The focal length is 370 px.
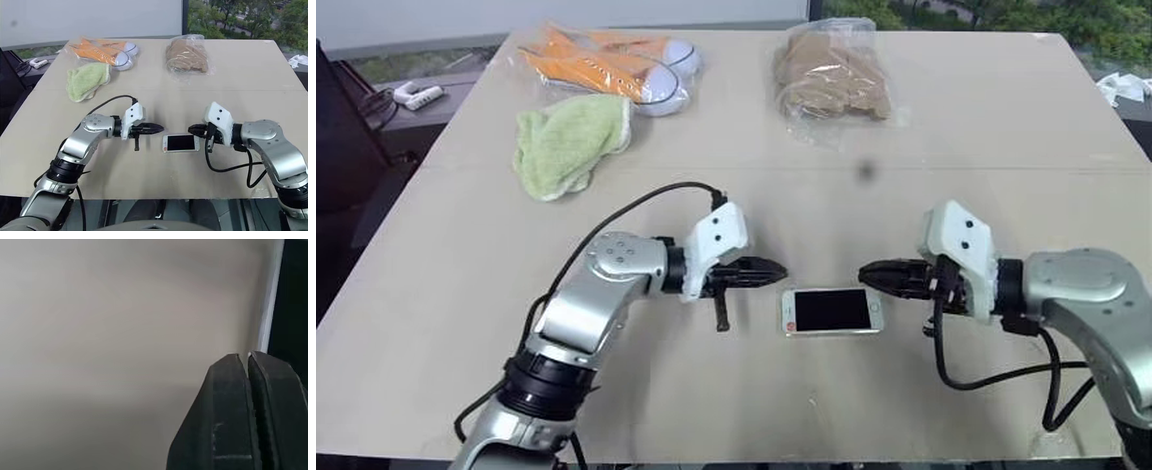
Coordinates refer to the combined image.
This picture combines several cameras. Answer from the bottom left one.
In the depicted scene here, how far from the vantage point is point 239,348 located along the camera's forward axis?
15.8cm

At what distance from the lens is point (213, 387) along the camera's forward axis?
7.4 cm

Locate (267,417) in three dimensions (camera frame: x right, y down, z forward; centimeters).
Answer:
(2.0, 1.1, 6.4)

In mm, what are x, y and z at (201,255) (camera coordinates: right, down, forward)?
(25, -51, 191)

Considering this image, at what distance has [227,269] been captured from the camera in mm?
184

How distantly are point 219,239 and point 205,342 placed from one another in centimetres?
6.7

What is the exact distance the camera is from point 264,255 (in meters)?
0.186

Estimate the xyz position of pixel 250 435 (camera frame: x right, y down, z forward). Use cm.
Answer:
(1.6, 1.4, 6.2)

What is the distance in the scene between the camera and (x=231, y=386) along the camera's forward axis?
0.073 metres

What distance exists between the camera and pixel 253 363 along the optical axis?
0.079 m

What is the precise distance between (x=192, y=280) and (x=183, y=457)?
0.131 metres

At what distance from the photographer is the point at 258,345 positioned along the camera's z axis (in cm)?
15.4

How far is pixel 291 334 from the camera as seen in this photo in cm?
15.1

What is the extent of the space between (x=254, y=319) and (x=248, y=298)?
0.013 m

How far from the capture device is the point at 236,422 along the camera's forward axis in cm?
6.5
